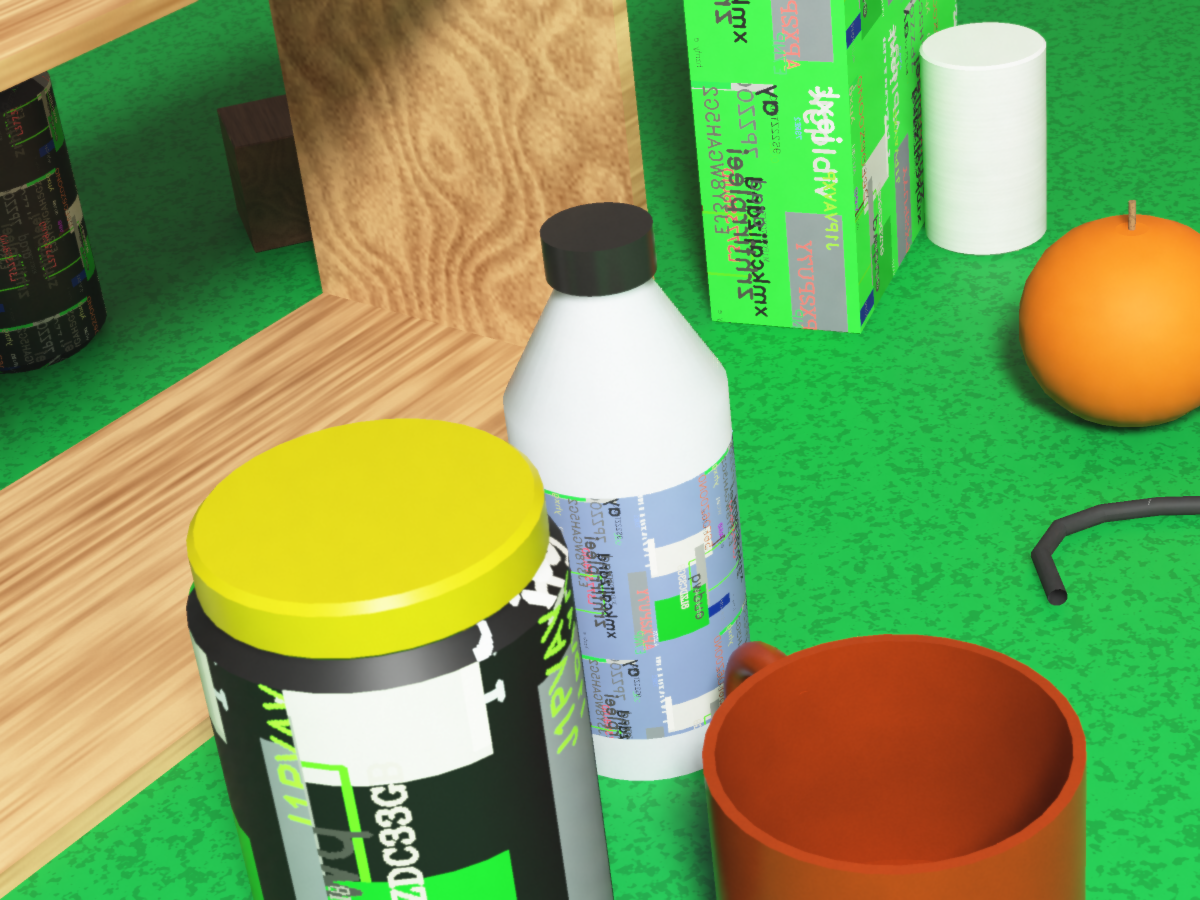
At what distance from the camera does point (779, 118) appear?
around 83.1 cm
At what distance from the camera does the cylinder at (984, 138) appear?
around 88.5 cm
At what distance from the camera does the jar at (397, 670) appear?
around 49.1 cm
